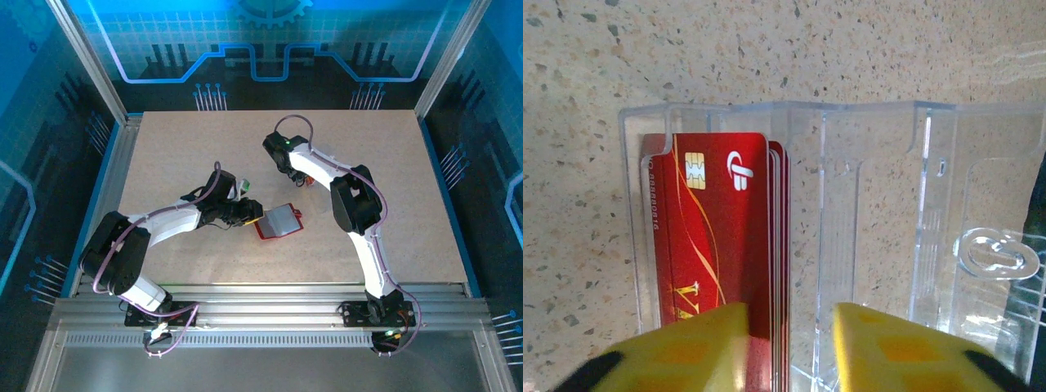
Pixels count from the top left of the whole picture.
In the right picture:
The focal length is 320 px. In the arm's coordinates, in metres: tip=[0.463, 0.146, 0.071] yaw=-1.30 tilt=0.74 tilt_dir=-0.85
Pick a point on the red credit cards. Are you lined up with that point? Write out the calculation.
Red credit cards: pixel (720, 221)
Where the gripper would land if it went straight down: (790, 317)
Gap right in the picture: about -0.014 m
Gap up in the picture: about 0.028 m
Picture right, in the arm's axes = (cos(yaw), sin(yaw)) = (cos(-1.30), sin(-1.30)) = (0.267, -0.964)
Picture up, in the arm's axes = (-sin(yaw), cos(yaw)) = (0.964, 0.267)
Move = gap right * picture right + gap up * picture up = -0.014 * (0.267, -0.964) + 0.028 * (0.964, 0.267) = (0.023, 0.021) m
New position = tip + move = (0.463, 0.146) + (0.023, 0.021) = (0.486, 0.167) m
Length of the move = sqrt(0.023^2 + 0.021^2) = 0.031 m
Lined up (within 0.02 m)? 0.031 >= 0.02, so no
